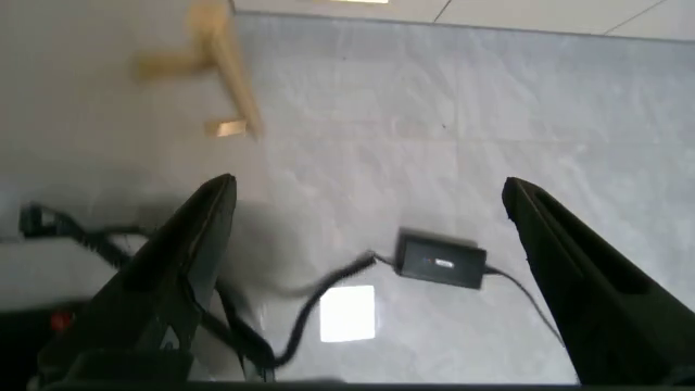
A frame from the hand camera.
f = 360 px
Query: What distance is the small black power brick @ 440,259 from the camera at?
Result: Roughly 0.808 meters
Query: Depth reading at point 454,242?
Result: Roughly 0.845 meters
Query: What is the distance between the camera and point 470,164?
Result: Roughly 0.863 meters
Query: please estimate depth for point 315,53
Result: Roughly 0.817 meters
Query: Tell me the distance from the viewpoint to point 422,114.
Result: Roughly 0.852 meters
